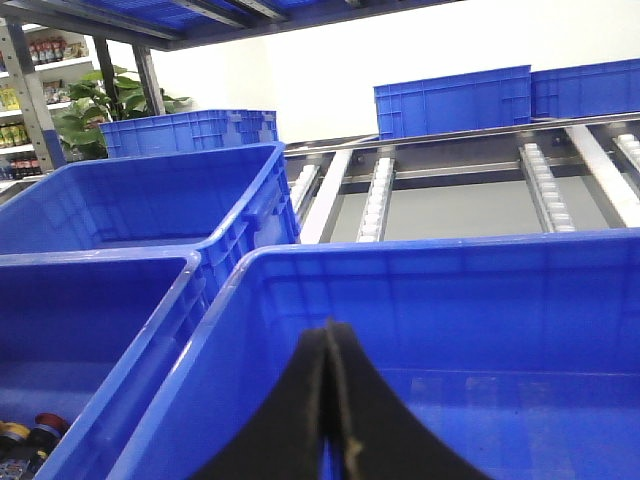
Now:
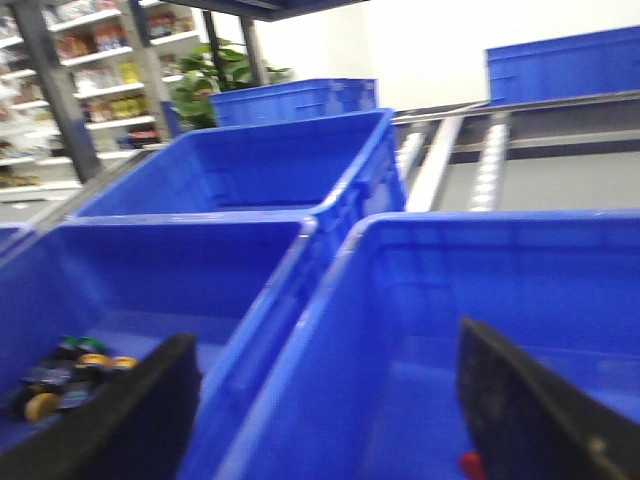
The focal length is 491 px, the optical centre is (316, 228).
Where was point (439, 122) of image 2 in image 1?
[331, 154]
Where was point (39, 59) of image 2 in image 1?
out of view
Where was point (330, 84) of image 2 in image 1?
[228, 115]
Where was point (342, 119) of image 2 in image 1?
[234, 151]
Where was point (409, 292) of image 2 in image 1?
[296, 323]
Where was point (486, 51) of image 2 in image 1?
[374, 88]
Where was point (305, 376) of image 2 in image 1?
[179, 421]
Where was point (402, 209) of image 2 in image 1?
[295, 240]
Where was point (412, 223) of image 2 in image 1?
[295, 255]
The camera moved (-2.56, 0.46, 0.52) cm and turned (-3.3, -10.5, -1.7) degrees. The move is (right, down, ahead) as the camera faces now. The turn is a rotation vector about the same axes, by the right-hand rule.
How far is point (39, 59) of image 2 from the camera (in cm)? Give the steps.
Same point in image 1: out of view, so can't triangulate
Depth by eye ≈ 126.3 cm
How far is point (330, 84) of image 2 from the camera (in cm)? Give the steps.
Same point in image 1: (228, 115)
Lens distortion: small
Corrected for the turn = (228, 115) rotated by (3.3, 10.5, 1.7) degrees = (322, 85)
Parallax in x = 322 - 330 = -8 px, too small to triangulate
Depth by eye ≈ 165.6 cm
